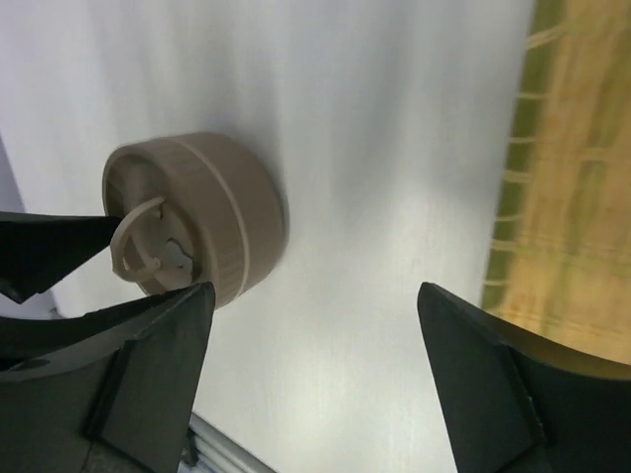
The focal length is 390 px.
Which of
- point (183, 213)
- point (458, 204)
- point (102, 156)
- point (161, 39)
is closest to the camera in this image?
point (458, 204)

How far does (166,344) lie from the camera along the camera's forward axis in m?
0.105

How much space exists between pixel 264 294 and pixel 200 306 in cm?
16.1

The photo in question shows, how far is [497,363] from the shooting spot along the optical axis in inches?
3.36

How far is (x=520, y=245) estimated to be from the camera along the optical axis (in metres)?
0.160

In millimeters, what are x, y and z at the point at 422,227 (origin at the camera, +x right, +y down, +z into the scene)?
(54, -4, 197)

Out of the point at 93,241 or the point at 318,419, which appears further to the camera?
the point at 318,419

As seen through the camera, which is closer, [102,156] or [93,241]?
[93,241]

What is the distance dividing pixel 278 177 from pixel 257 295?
0.101 meters

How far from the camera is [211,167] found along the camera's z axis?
222 millimetres

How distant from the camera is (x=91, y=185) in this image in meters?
0.418

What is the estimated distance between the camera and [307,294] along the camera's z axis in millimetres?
266

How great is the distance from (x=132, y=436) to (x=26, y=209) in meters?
0.648

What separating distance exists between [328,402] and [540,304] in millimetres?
181

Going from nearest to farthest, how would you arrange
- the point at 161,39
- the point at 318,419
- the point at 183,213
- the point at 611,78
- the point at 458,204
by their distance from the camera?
the point at 611,78
the point at 458,204
the point at 183,213
the point at 161,39
the point at 318,419

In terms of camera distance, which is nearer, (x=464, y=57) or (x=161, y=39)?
(x=464, y=57)

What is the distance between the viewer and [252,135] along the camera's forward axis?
0.815 feet

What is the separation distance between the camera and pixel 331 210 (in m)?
0.229

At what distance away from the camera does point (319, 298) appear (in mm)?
260

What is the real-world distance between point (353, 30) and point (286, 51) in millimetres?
44

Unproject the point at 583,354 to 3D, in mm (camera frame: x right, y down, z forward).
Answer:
(57, 25, 81)

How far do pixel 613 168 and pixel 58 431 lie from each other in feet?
0.575

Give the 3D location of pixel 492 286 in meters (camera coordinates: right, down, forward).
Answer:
(0.077, 0.022, 0.168)
